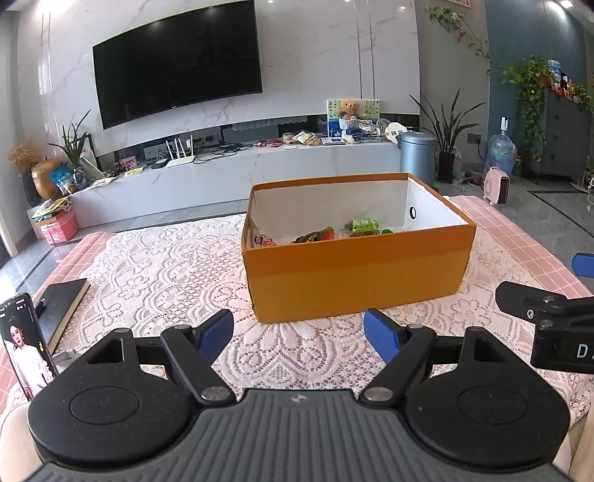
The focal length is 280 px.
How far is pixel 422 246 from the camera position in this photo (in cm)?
31.0

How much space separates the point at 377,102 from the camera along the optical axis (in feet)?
5.807

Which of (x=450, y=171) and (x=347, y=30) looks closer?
(x=347, y=30)

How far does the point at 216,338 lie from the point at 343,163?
177.6cm

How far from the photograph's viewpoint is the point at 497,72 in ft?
5.223

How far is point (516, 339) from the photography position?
275 millimetres

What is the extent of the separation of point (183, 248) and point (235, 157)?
4.180ft

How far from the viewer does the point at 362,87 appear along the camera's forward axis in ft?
5.643

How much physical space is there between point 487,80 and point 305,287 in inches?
102.78

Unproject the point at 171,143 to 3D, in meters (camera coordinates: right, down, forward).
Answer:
(-0.911, -0.757, 1.749)

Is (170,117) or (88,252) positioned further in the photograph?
(170,117)

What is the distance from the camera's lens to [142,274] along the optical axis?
1.530 feet

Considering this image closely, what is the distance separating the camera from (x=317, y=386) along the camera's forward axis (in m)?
0.273

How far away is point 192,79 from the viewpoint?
148.0 centimetres

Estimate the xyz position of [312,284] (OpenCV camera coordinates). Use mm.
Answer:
(16, 42, 323)

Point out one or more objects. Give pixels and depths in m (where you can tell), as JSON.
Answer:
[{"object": "phone", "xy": [22, 345]}, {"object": "dark book", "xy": [59, 308]}, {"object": "orange cardboard box", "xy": [356, 278], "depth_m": 0.326}, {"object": "green packet", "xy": [363, 225], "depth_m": 0.469}]

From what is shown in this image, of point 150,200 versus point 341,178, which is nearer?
point 341,178

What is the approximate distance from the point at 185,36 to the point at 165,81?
1.126 ft
